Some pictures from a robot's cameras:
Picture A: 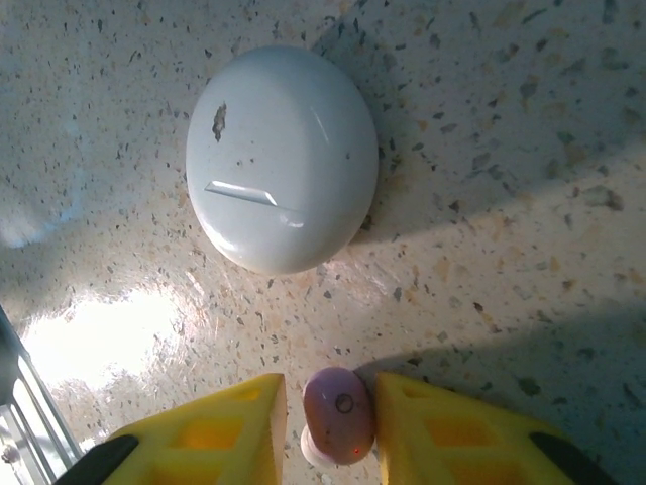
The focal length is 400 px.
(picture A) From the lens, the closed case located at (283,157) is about 75 mm away.
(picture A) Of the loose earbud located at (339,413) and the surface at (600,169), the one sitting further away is the loose earbud located at (339,413).
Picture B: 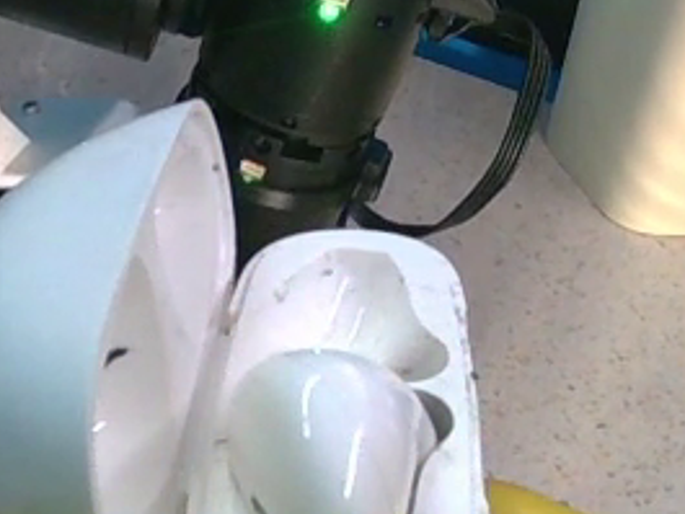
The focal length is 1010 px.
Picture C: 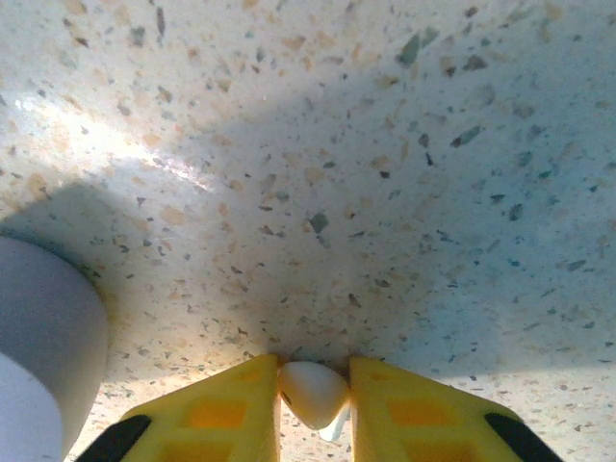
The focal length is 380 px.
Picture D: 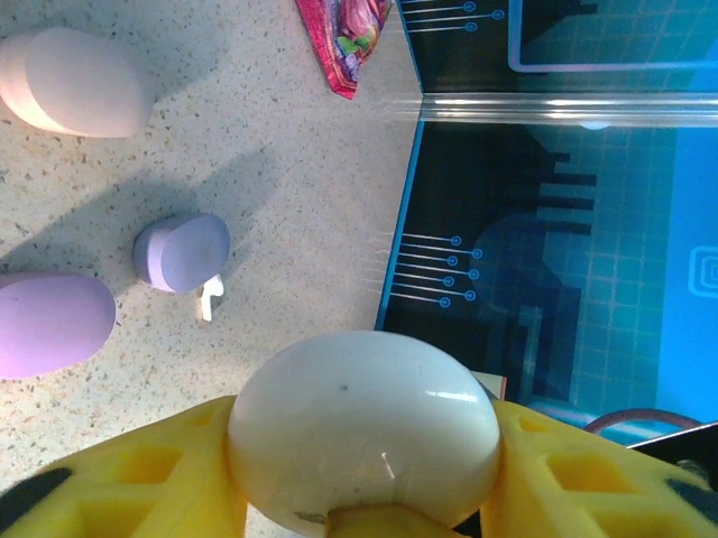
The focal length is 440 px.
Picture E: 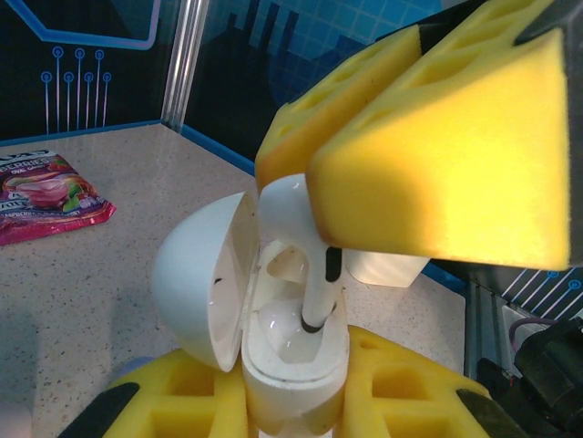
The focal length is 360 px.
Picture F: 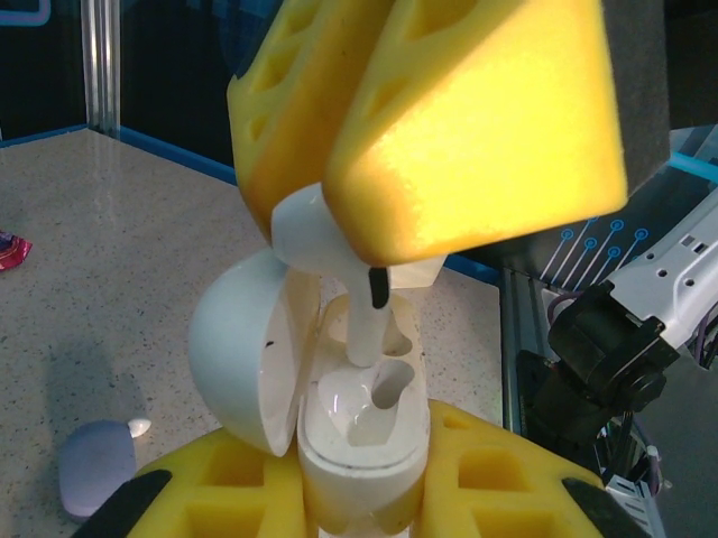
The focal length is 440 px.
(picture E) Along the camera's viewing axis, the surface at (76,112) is 633 mm out.
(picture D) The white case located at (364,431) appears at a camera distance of 67 mm.
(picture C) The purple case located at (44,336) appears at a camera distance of 63 mm.
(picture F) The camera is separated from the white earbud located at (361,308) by 65 mm.
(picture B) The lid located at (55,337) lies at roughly 60 mm from the camera.
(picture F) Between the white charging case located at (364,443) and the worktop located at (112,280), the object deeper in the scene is the worktop.
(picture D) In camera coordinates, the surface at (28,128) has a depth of 182 mm.
